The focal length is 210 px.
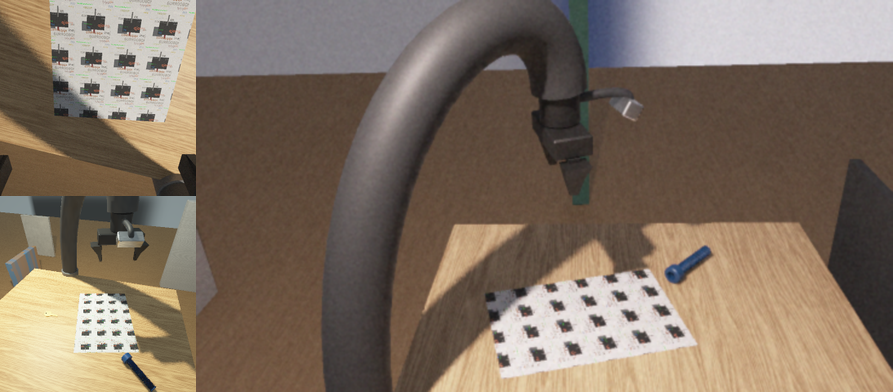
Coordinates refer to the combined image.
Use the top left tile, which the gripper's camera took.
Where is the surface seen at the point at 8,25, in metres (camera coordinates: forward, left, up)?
(0.311, 0.133, 0.108)

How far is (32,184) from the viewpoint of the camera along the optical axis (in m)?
1.714

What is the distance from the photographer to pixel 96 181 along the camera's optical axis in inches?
66.63

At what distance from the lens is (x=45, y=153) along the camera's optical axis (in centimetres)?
155.0

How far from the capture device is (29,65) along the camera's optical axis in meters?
0.340

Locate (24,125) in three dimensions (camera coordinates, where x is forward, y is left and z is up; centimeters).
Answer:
(39.7, 14.1, -5.3)

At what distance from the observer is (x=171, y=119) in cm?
38.8

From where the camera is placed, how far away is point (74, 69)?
0.342 m

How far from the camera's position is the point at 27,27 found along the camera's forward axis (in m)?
0.312

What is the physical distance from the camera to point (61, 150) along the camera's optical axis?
42.6cm

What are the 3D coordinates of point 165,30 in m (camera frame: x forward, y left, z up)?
(0.311, -0.103, 0.102)

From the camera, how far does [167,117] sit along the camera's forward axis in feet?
1.267
